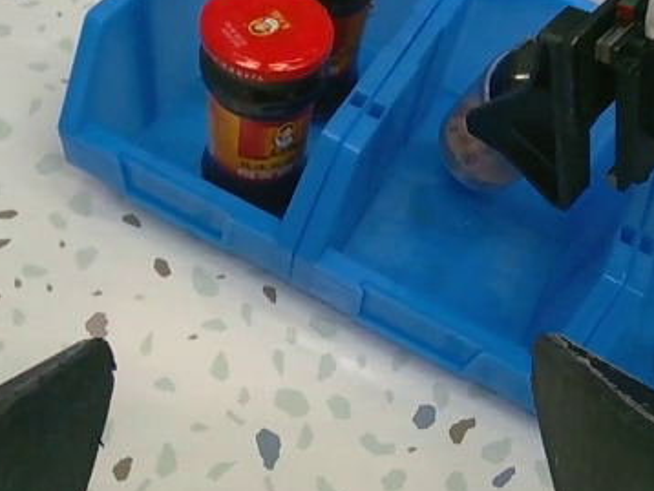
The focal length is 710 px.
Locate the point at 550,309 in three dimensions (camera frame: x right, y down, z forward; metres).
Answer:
(0.128, 0.036, 0.401)

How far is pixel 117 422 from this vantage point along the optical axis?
1.231 ft

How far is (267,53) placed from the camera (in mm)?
339

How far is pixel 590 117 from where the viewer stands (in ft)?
1.041

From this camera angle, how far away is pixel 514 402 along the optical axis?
1.352 ft

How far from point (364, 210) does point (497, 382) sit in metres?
0.138

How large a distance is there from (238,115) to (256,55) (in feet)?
0.124

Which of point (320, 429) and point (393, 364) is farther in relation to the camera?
point (393, 364)

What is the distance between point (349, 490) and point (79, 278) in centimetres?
19.3

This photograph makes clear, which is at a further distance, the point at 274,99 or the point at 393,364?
the point at 393,364

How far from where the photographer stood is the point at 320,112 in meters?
0.477

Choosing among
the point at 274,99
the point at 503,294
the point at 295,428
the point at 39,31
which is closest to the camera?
the point at 274,99

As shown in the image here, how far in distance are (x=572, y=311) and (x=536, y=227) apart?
0.446 feet

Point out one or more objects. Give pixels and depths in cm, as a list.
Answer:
- small dark black-capped bottle (475, 161): 42.3 cm

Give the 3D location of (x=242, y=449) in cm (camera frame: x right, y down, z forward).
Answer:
(-4.4, 10.7, 37.7)

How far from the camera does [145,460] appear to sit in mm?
367

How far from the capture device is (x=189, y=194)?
1.290 feet

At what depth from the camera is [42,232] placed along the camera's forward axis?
1.399ft
